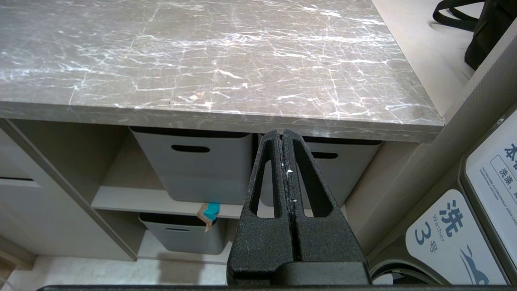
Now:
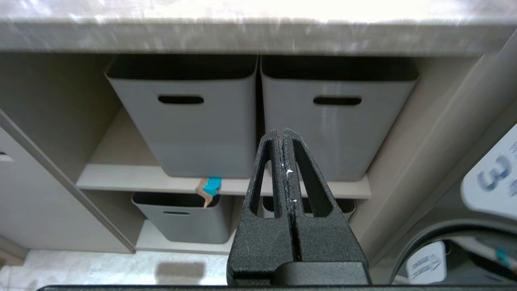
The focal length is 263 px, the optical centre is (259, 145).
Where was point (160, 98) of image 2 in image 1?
[173, 146]
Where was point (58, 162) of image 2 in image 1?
[78, 187]
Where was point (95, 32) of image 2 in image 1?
[131, 114]
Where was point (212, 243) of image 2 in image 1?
[208, 254]
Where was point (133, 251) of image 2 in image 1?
[135, 259]
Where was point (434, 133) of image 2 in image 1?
[393, 187]
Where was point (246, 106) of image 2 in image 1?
[244, 154]
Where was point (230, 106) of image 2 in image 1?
[231, 154]
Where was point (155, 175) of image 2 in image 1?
[161, 200]
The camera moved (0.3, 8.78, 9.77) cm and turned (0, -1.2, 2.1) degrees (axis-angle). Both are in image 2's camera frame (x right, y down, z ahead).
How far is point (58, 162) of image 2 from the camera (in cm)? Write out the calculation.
In image 1: (78, 187)
Lens distortion: small
Corrected for the turn = (78, 187) rotated by (0, 1.2, -2.1) degrees = (88, 193)
Disparity in y = 193 - 162 = 31 px
Pixels from centre = 193 - 145 = 48 px
Depth = (focal length * move down - pixels from centre * move ahead) / disparity = (263 * 8.78 - 48 * 9.77) / 31 = (2309.14 - 468.96) / 31 = 1840.18 / 31 = 59.4 cm
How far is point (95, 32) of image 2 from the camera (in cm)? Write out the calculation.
In image 1: (131, 114)
Lens distortion: small
Corrected for the turn = (131, 114) rotated by (0, 1.2, -2.1) degrees = (137, 119)
Disparity in y = 119 - 32 = 87 px
Pixels from centre = 119 - 145 = -26 px
Depth = (focal length * move down - pixels from centre * move ahead) / disparity = (263 * 8.78 - (-26) * 9.77) / 87 = (2309.14 - (-254.02)) / 87 = 2563.16 / 87 = 29.5 cm
